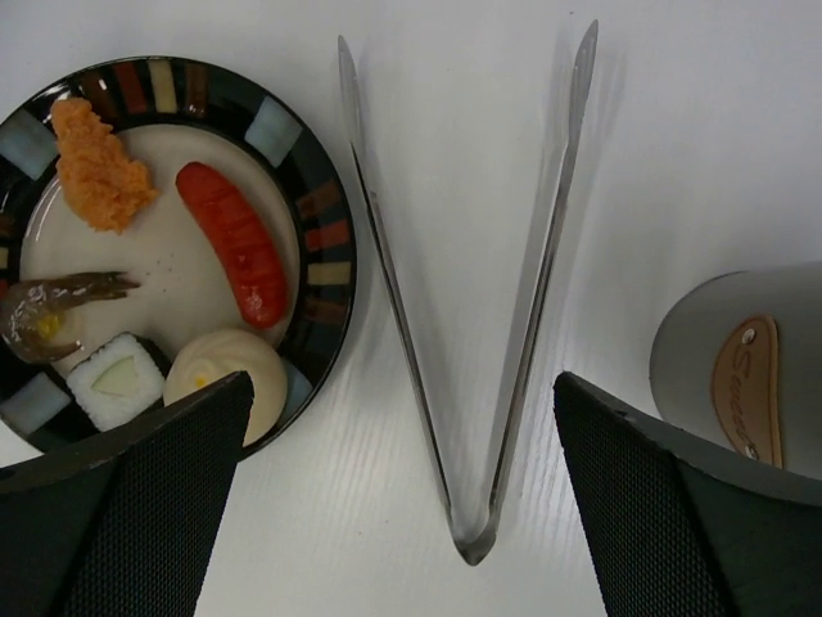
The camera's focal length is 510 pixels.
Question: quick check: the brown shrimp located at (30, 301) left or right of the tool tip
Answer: left

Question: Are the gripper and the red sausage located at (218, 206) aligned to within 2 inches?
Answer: no

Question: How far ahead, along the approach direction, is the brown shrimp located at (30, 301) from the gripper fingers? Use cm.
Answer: approx. 9.8 centimeters

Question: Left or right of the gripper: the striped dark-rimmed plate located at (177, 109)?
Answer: left

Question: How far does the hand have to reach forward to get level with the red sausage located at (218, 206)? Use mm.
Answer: approx. 122 millimeters

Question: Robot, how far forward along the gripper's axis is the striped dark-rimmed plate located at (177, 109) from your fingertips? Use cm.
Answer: approx. 17.8 centimeters

